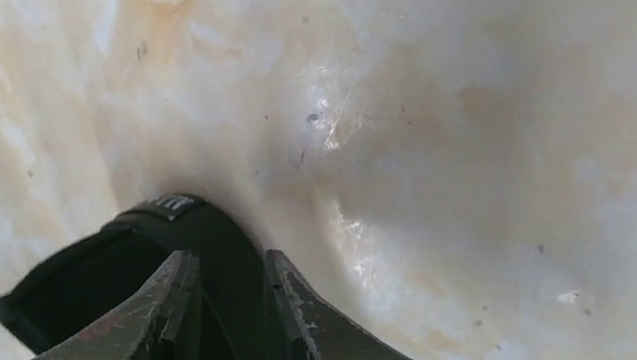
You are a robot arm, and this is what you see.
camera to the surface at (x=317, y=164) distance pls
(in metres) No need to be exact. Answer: 0.16 metres
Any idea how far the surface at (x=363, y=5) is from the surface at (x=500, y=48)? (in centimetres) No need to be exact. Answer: 3 centimetres
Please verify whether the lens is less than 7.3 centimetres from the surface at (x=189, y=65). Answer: no
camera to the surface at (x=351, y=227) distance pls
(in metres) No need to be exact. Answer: 0.16 metres
